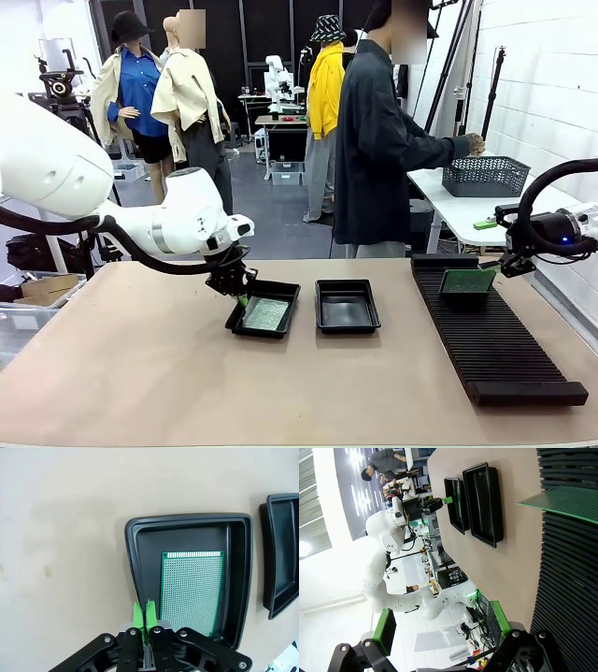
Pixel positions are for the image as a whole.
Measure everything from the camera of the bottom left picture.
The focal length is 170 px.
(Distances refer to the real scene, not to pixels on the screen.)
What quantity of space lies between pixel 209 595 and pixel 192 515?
0.094 meters

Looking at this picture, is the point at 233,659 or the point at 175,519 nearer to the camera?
the point at 233,659

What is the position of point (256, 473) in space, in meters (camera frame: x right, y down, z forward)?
(0.154, -0.127, 0.182)

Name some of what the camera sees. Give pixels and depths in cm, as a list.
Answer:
- filled ESD tray (186,518): 13.7 cm

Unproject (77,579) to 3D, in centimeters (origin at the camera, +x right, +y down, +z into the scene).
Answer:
(-6.7, 1.6, 15.0)

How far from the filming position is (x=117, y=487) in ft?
0.472

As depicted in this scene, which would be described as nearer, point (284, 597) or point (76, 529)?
point (76, 529)

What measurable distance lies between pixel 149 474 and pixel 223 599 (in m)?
0.165

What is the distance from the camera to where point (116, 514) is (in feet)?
0.489

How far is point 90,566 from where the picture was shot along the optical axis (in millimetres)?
151

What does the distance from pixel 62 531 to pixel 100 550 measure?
0.131 ft

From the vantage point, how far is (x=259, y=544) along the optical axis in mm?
203

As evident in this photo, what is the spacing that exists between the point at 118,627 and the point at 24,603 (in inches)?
4.16

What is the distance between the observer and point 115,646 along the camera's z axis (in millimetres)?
93

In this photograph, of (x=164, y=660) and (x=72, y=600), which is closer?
(x=164, y=660)

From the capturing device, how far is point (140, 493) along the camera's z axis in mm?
151

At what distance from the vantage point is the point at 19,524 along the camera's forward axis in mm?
125

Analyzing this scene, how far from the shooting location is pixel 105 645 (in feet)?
0.288
